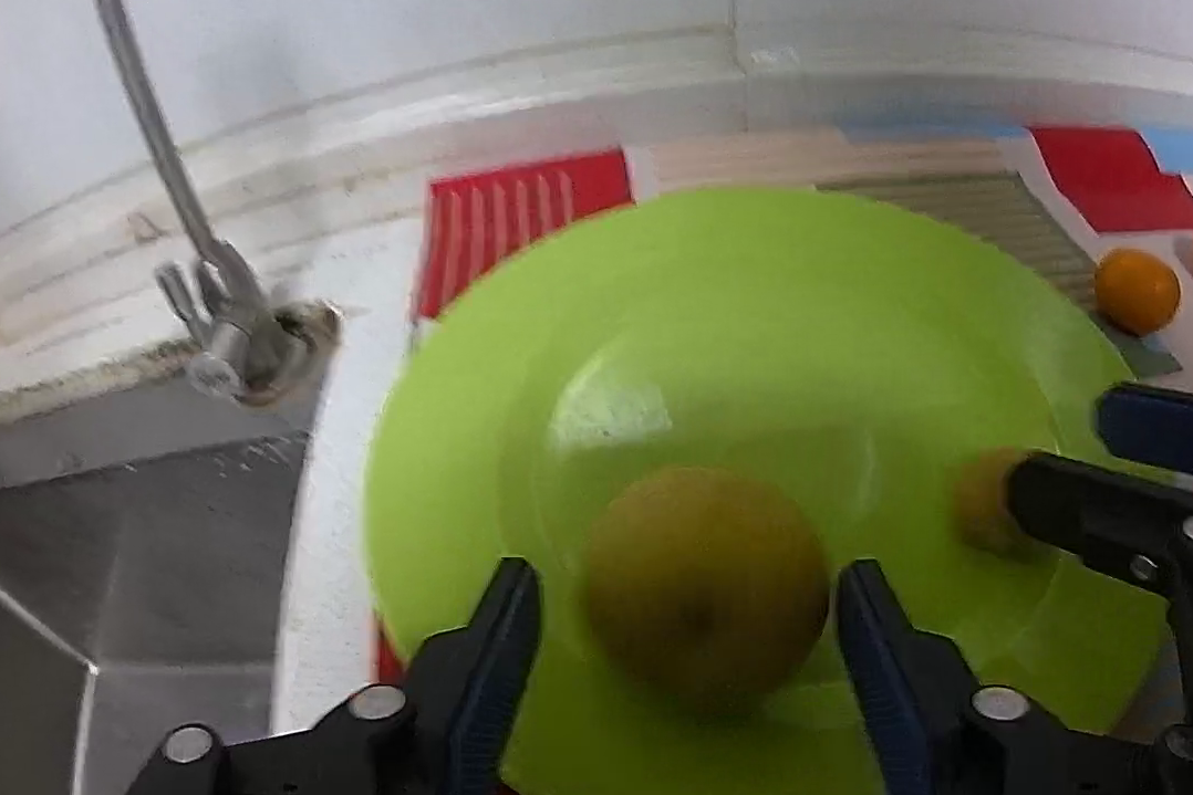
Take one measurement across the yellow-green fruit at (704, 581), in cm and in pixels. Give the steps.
Physical size ≈ 3.8 cm
Edges: (651, 686), (757, 481)
Size in pixels = √((757 − 651)² + (686 − 481)²) = 231 px
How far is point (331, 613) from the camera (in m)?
0.16
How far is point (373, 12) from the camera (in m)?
0.23
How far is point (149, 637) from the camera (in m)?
0.17
